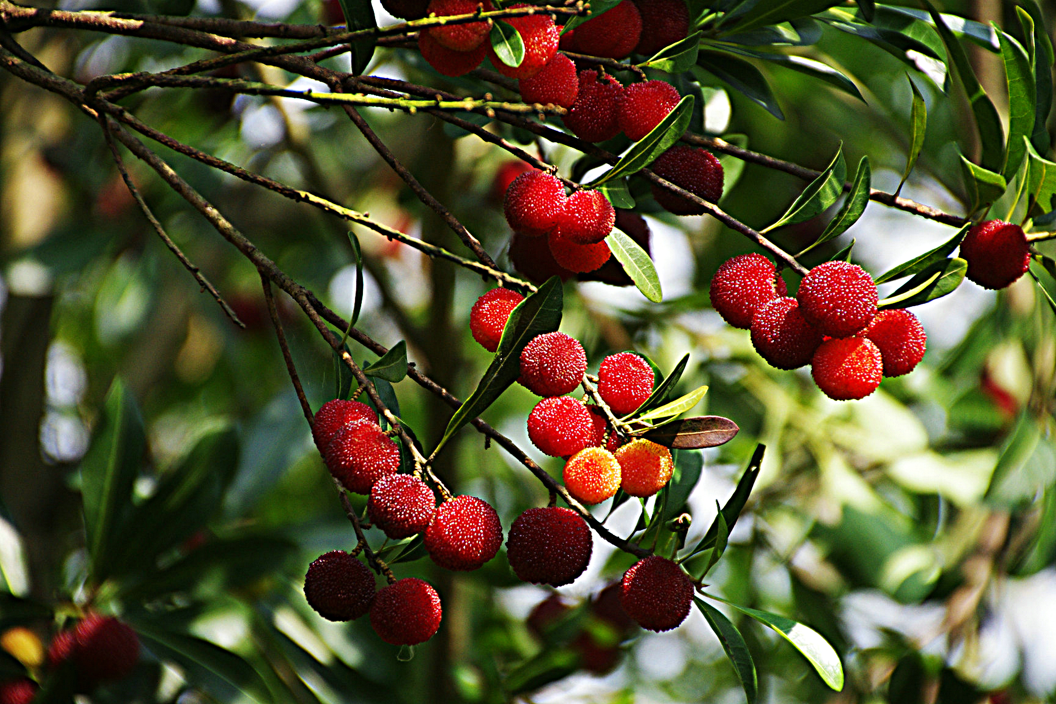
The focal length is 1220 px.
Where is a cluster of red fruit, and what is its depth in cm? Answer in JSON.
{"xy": [818, 324], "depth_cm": 28.3}
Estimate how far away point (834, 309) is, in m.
0.280
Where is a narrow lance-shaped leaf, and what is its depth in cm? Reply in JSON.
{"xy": [915, 132], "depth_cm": 32.9}
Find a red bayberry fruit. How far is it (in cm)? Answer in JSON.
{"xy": [549, 546], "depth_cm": 29.4}
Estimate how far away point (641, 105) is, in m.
0.312
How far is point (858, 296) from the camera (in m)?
0.281
